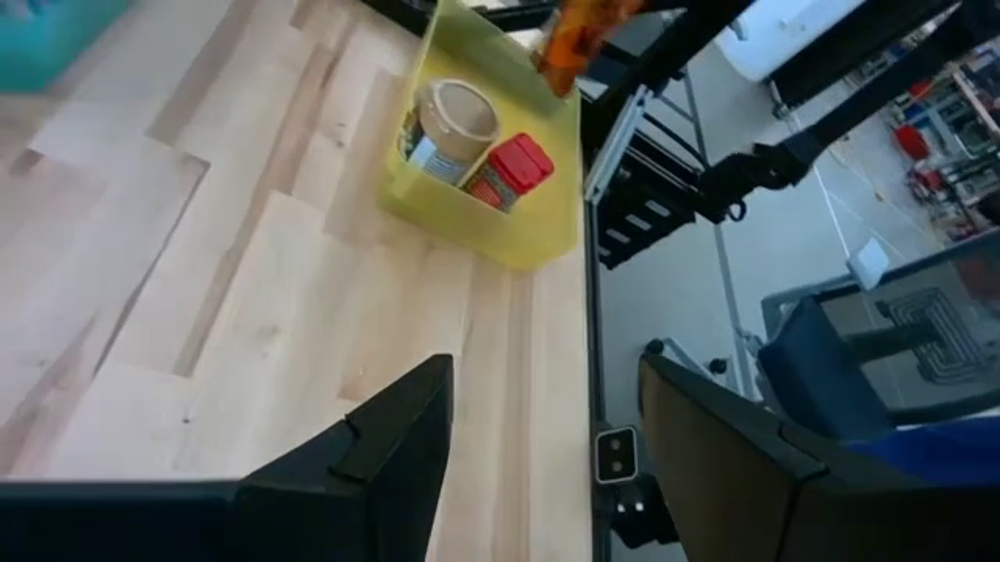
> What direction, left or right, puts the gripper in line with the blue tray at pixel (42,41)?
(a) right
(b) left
(b)
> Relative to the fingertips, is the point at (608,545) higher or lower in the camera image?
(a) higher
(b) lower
(b)
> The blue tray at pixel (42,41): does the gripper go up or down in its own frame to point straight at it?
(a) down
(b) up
(b)
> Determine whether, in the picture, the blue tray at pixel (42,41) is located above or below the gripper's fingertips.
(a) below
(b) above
(b)
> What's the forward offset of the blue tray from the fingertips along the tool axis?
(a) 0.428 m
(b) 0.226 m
(b)
